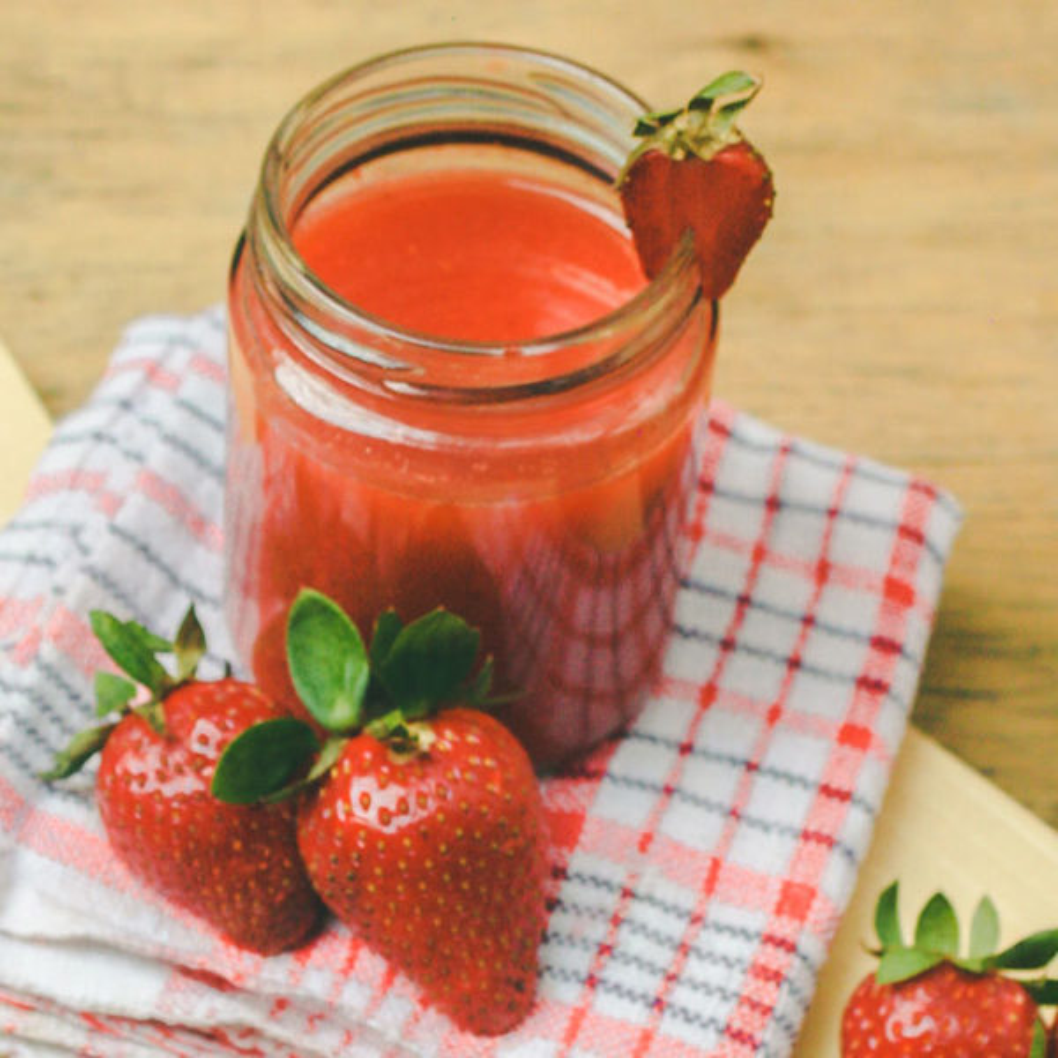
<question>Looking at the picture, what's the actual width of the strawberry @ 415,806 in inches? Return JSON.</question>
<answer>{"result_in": 1.3}</answer>
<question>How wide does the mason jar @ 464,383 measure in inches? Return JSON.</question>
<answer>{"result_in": 2.8}</answer>
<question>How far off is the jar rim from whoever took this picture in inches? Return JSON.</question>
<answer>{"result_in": 14.9}</answer>
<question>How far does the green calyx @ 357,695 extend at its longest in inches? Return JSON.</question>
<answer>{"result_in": 1.7}</answer>
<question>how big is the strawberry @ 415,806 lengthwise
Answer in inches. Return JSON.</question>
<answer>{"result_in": 2.6}</answer>
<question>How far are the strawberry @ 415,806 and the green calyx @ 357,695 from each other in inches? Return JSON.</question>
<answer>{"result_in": 0.7}</answer>
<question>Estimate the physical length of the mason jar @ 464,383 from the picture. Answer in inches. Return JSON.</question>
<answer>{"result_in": 4.1}</answer>
